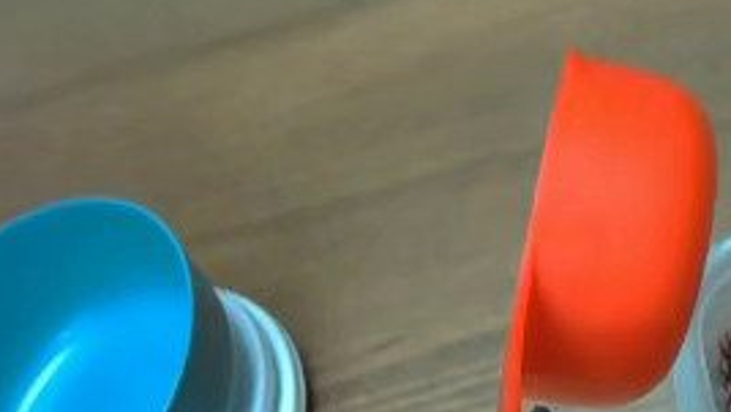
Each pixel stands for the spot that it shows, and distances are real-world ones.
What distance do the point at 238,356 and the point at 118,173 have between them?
239 mm

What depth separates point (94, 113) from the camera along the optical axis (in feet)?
2.150

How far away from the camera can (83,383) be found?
0.455 m

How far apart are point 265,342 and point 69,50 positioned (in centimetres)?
32.3

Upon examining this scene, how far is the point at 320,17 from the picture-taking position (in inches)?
23.93

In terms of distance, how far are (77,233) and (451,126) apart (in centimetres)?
19.7

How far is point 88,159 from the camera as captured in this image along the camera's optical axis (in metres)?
0.626

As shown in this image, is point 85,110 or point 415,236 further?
point 85,110

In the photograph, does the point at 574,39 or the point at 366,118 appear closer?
the point at 574,39

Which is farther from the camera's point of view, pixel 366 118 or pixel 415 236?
pixel 366 118

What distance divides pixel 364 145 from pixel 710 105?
7.76 inches

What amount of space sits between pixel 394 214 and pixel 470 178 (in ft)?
0.149

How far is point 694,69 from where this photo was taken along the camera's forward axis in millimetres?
447

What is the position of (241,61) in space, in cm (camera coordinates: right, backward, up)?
(-7.8, -61.7, 9.5)

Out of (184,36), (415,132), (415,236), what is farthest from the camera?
(184,36)

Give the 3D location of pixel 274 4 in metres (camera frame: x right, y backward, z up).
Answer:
(-0.056, -0.609, 0.131)

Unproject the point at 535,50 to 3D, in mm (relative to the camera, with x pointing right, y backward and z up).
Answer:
(99, -505, 89)

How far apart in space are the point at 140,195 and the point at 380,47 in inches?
6.86

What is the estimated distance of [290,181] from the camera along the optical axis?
0.532m

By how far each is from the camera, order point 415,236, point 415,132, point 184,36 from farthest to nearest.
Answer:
point 184,36
point 415,132
point 415,236

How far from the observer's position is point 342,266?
0.480 meters

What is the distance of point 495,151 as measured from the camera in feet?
1.566

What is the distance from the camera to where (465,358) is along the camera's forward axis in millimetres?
413
